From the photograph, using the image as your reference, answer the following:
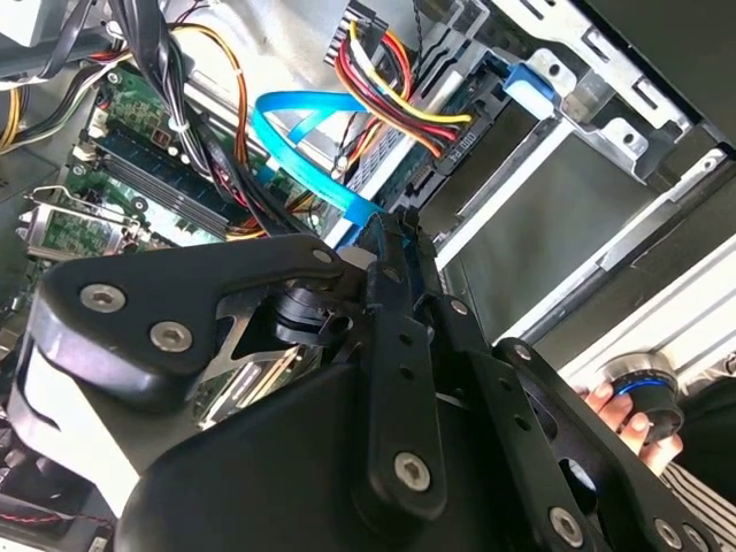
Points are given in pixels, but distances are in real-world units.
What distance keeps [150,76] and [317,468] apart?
8.28 inches

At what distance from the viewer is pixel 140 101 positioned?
28.7 centimetres

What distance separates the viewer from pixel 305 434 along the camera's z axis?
2.71 inches

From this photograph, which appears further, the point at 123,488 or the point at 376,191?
the point at 376,191

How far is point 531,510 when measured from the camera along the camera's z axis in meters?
0.065

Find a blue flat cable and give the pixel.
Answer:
(288, 158)

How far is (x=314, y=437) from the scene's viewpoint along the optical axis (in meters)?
0.069

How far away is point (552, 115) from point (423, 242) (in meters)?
0.062

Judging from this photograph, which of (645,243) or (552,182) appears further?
(552,182)

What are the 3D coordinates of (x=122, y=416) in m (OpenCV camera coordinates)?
(-0.035, 0.021, 0.066)

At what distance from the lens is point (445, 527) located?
0.213 feet

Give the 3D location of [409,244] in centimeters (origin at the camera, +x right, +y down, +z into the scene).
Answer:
(1.4, -0.9, 14.6)

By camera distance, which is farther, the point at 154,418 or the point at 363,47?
the point at 363,47

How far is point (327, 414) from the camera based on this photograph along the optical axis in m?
0.074

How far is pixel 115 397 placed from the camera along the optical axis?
0.067m

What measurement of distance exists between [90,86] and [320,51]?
0.145 metres

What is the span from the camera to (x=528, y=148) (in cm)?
16.0

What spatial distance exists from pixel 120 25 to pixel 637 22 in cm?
19.3
